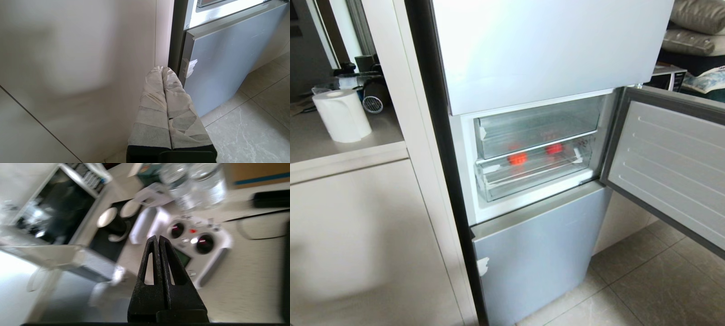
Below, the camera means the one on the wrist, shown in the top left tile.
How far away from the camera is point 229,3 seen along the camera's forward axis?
59.5 centimetres

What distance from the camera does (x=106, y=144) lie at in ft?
2.747

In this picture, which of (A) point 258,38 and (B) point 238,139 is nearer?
(A) point 258,38

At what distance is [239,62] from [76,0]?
32.46 inches

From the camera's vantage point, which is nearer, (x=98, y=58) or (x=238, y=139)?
(x=98, y=58)

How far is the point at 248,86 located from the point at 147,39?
48.39 inches

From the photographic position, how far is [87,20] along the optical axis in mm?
380

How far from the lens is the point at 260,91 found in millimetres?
1333

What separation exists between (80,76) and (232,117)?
1145mm

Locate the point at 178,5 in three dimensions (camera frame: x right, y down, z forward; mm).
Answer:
(108, -241, 513)

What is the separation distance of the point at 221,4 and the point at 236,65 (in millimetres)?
397

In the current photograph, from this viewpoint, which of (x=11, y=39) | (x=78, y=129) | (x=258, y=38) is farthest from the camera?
(x=258, y=38)

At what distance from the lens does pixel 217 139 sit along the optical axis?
1103 millimetres

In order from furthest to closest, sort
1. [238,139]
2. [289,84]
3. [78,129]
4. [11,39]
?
1. [289,84]
2. [238,139]
3. [78,129]
4. [11,39]

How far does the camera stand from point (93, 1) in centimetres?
36.2

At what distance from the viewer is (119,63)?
1.716 feet

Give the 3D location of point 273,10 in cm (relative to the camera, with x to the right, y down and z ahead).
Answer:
(54.8, -30.1, 68.0)

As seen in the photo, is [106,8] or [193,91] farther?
[193,91]

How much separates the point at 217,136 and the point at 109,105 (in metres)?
0.856

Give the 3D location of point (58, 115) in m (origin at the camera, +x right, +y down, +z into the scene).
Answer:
(-0.275, 0.108, 0.520)

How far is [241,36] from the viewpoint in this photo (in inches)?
26.73

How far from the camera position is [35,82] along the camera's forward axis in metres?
0.406

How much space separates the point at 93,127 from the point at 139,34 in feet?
1.401
